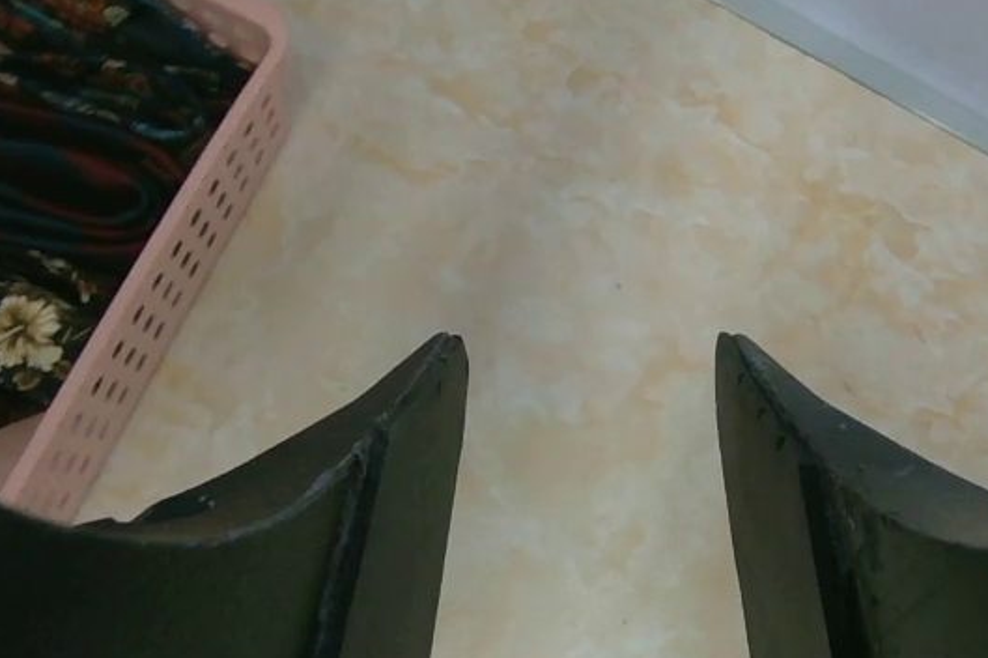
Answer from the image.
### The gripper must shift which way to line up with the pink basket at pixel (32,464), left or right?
Left.

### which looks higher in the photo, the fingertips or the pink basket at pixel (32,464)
The fingertips.

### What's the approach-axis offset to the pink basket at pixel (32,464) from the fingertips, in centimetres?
3.7 centimetres.

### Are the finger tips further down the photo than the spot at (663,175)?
Yes.

